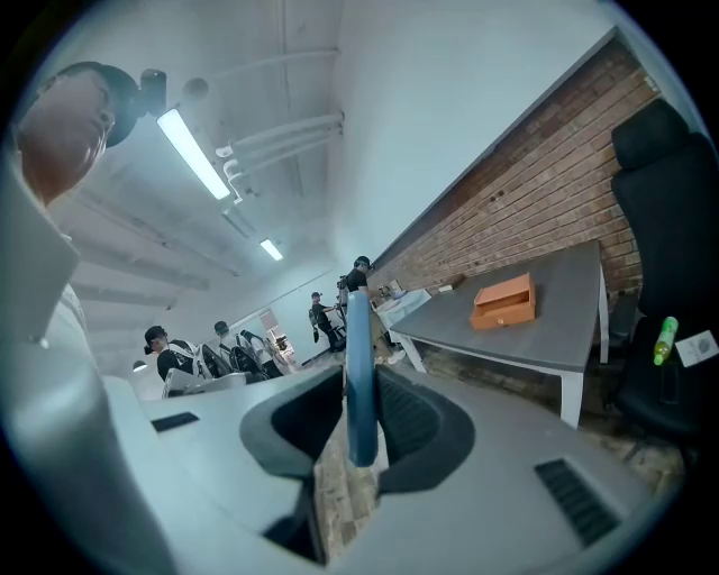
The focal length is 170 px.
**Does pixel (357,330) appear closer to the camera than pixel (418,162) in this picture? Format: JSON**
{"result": true}

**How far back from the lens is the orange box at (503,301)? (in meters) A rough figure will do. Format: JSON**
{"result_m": 0.6}

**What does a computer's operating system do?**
It manages the computer's hardware and lets other programs run on it.

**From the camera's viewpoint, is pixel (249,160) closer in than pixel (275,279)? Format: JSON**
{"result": true}

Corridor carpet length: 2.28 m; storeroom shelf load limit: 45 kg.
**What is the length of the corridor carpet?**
The corridor carpet is 2.28 m long.

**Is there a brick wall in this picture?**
Yes, there is a brick wall on the right side.

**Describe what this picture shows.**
A wide fisheye view over a gripper shows a white-walled workshop with a desk, an office chair, a brick wall and several people wearing equipment.

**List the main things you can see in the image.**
Gripper, desk, orange box, black chair, green bottle, people, ceiling lights, brick wall

